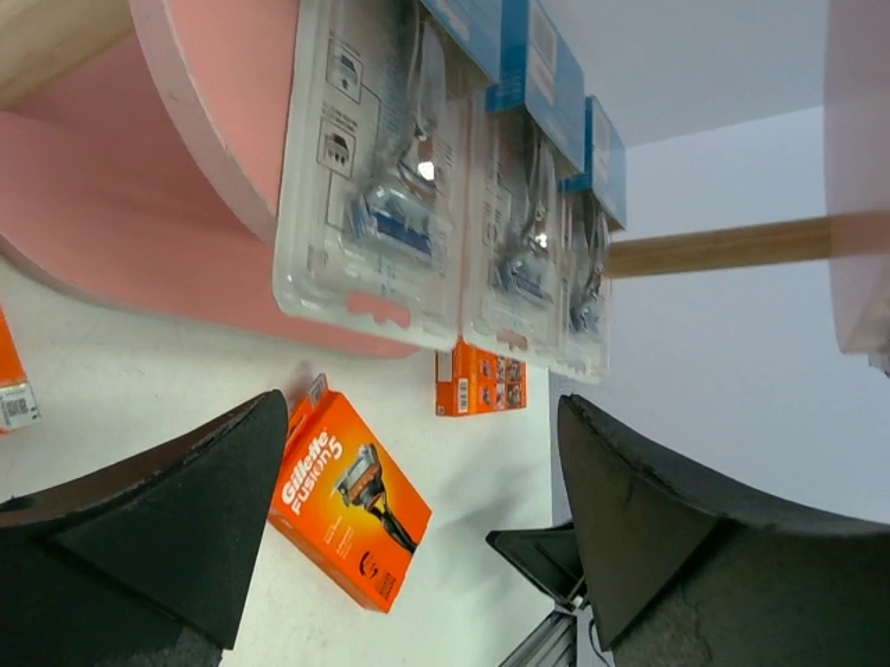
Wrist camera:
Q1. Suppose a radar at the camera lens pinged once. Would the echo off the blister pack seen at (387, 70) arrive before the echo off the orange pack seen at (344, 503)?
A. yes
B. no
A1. A. yes

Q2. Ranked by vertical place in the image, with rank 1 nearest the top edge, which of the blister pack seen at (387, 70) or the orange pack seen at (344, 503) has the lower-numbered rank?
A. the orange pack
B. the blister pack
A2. B. the blister pack

